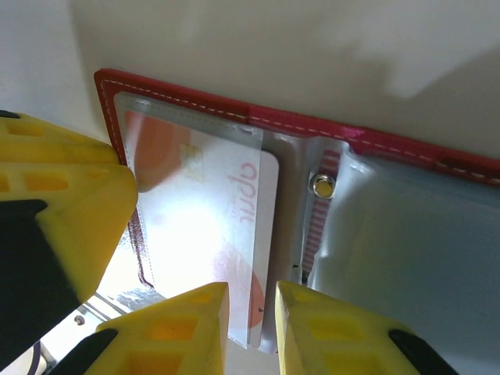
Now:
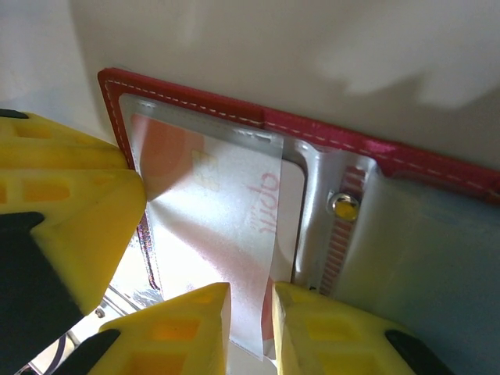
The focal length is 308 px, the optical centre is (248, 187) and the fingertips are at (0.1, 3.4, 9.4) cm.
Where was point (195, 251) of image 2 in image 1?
[186, 240]
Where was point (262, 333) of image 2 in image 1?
[248, 321]
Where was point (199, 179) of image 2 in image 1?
[186, 171]
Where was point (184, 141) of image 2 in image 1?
[172, 135]
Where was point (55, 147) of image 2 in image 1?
[49, 144]
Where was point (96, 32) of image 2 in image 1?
[94, 34]
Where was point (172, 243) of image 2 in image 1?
[162, 235]
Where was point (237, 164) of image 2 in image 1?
[220, 156]
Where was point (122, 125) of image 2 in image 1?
[116, 122]
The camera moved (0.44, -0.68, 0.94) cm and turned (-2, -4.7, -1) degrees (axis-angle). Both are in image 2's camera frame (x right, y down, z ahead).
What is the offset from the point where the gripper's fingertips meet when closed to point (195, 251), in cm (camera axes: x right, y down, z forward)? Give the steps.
Match in image 1: (186, 240)
Lens distortion: small
Without the rotation = (186, 240) rotated by (2, 4.7, 1) degrees = (211, 228)
Disparity in y = 228 - 251 = -23 px
Pixels from centre = 228 - 187 = 41 px
Depth = (focal length × move down - pixels from centre × move ahead) / disparity = (308 × (-0.68) - 41 × 0.94) / (-23) = (-209.44 - 38.54) / (-23) = -247.98 / (-23) = 10.8 cm
Right of the camera = (x - centre x) × depth / focal length = (195 - 248) × 10.8 / 308 = -1.9 cm
Down from the camera = (y - centre y) × depth / focal length = (251 - 187) × 10.8 / 308 = 2.2 cm
From the fingertips = (right, down, depth) - fingertips = (-1.9, 2.2, 10.8) - (0.1, 3.4, 9.4) = (-2.0, -1.2, 1.4) cm
Would closing now pinch that exact spot? no
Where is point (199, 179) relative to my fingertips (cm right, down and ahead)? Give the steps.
Match in image 1: (186, 171)
Lens distortion: small
Without the rotation = (186, 171) rotated by (2, 4.7, 1) degrees = (212, 160)
Disparity in y = 160 - 179 = -19 px
Pixels from centre = 160 - 187 = -27 px
Depth = (focal length × move down - pixels from centre × move ahead) / disparity = (308 × (-0.68) - (-27) × 0.94) / (-19) = (-209.44 - (-25.38)) / (-19) = -184.06 / (-19) = 9.7 cm
Right of the camera = (x - centre x) × depth / focal length = (199 - 248) × 9.7 / 308 = -1.5 cm
Down from the camera = (y - centre y) × depth / focal length = (179 - 187) × 9.7 / 308 = -0.3 cm
From the fingertips = (right, down, depth) - fingertips = (-1.5, -0.3, 9.7) - (0.1, 3.4, 9.4) = (-1.6, -3.7, 0.3) cm
Would closing now pinch that exact spot? no
